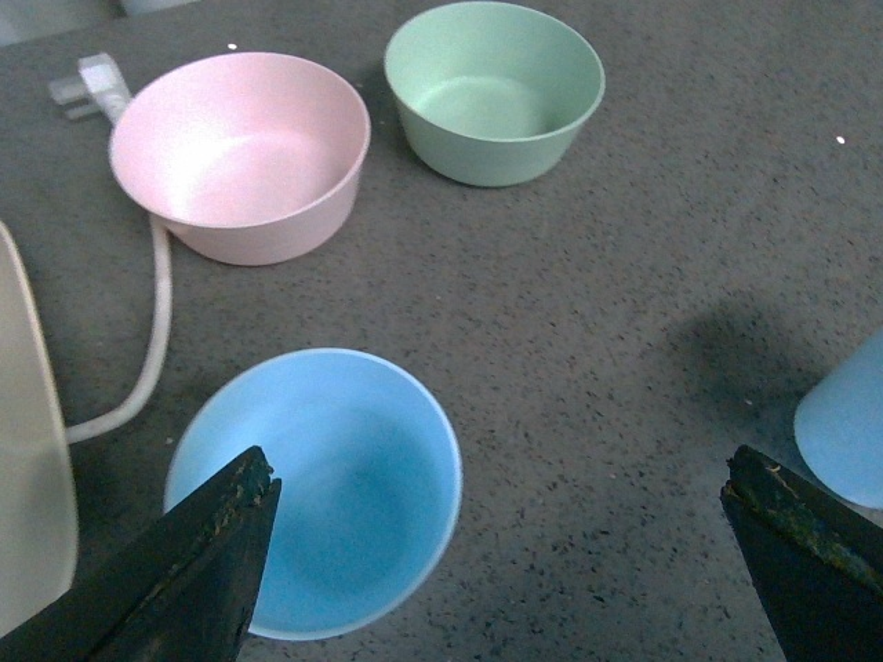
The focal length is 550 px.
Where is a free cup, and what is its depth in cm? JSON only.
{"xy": [498, 83], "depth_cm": 35.6}
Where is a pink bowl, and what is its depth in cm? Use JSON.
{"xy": [240, 148], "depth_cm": 31.0}
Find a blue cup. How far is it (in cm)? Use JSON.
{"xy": [333, 544], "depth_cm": 21.5}
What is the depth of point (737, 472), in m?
0.097
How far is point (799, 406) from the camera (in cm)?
24.8
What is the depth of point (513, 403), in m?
0.250
